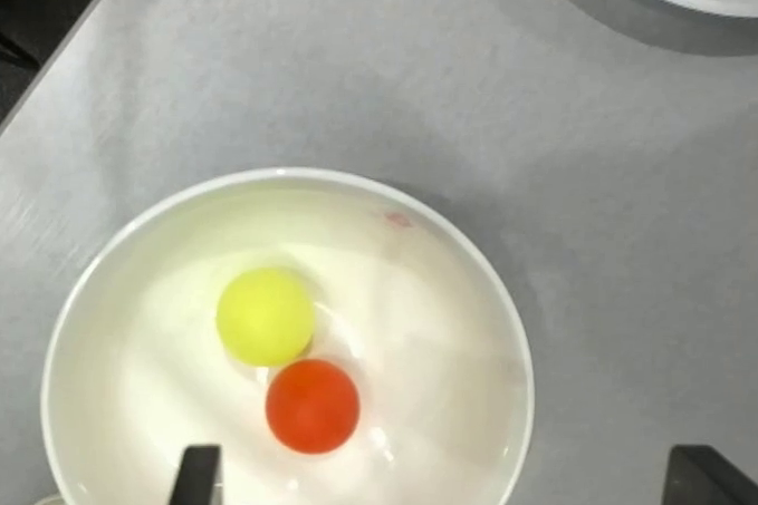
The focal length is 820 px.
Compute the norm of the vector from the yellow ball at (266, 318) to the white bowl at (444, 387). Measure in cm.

7.9 centimetres

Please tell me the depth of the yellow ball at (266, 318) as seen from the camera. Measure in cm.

31.6 centimetres

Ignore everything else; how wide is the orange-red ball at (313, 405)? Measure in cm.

3.8 centimetres

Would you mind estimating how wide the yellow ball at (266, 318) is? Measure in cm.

3.9 centimetres

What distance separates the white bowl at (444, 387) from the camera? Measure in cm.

33.3 centimetres

